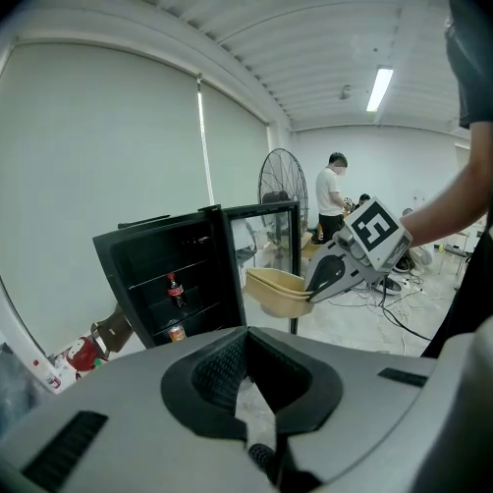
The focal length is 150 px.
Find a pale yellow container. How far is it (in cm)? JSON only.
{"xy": [280, 304], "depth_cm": 26.0}
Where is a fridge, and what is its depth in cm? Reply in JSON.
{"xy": [208, 246], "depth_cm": 55.1}
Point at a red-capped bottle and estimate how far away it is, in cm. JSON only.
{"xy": [176, 291], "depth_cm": 58.5}
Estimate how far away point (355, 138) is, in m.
2.496
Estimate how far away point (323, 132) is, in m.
2.835
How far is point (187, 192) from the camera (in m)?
1.370
